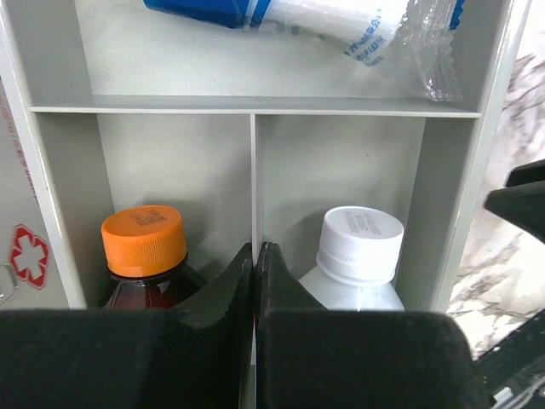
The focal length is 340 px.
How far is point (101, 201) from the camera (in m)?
0.175
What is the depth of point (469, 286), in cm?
29.9
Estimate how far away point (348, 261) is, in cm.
13.3
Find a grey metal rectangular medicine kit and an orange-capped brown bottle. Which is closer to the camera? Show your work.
Grey metal rectangular medicine kit: pixel (129, 121), depth ≈ 16.9 cm
Orange-capped brown bottle: pixel (152, 274), depth ≈ 14.5 cm
Depths: 14.5 < 16.9
Closer to the camera: orange-capped brown bottle
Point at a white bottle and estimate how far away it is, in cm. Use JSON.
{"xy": [352, 274], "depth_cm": 13.3}
